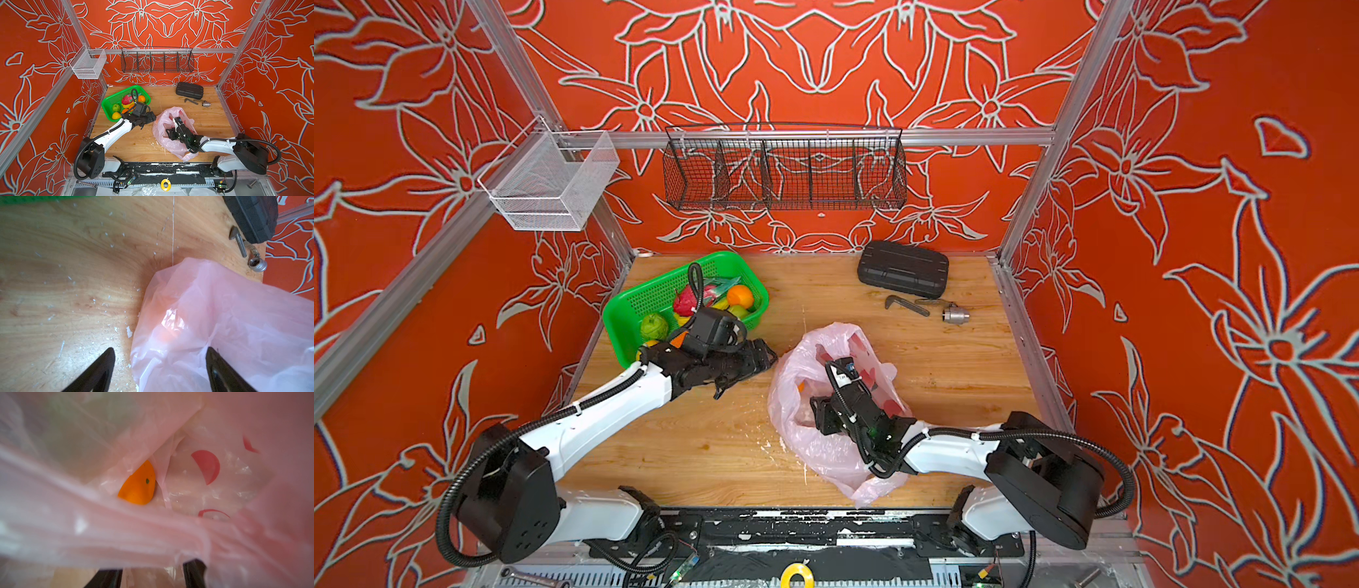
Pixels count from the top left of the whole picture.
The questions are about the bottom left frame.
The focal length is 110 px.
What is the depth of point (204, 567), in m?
0.07
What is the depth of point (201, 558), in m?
0.13
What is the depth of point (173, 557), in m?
0.14
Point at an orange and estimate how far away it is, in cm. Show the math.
Position in the image: (137, 486)
Edge pixels: (129, 502), (154, 470)
Size in pixels = sqrt((154 - 129)**2 + (502 - 470)**2) = 41 px
True size ~ 5.8 cm
Depth = focal length * true size / size in pixels = 110 * 5.8 / 41 = 15.6 cm
